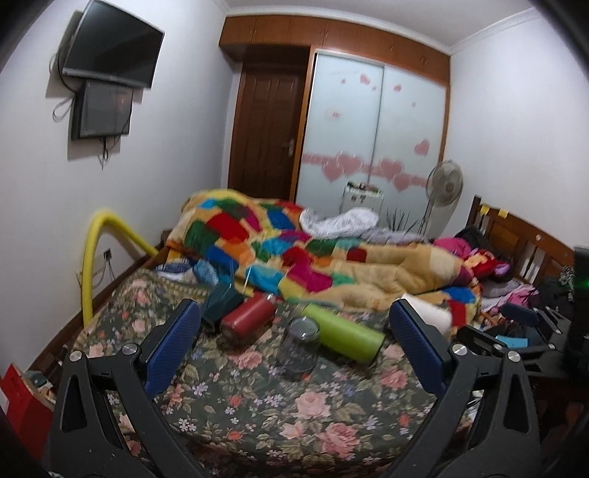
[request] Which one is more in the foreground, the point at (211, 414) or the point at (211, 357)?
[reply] The point at (211, 414), I think.
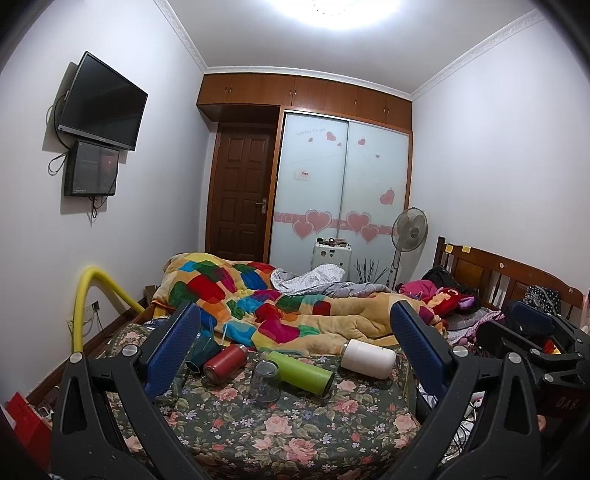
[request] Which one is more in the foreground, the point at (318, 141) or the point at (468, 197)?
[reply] The point at (468, 197), I think.
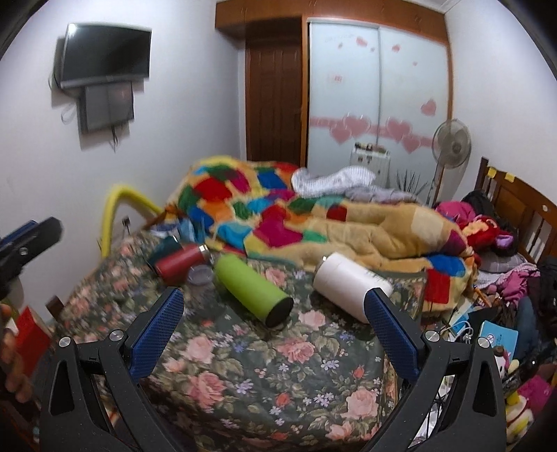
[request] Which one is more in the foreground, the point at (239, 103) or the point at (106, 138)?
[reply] The point at (106, 138), I think.
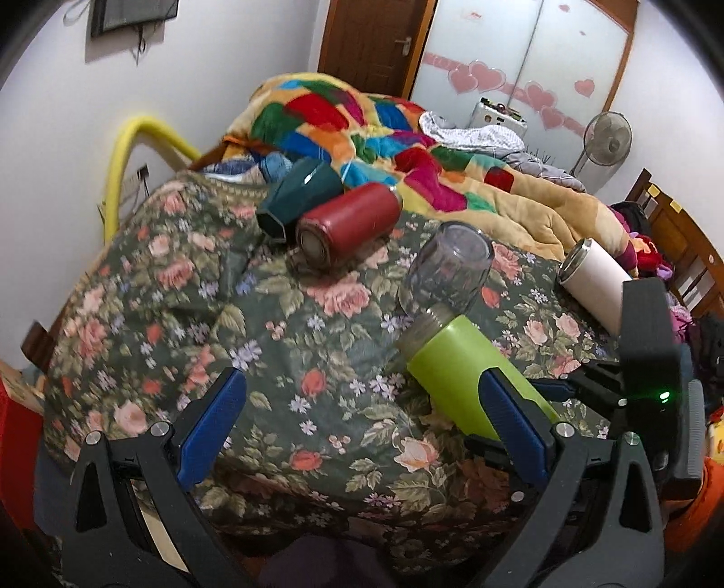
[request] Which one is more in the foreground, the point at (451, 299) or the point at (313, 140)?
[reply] The point at (451, 299), I think.
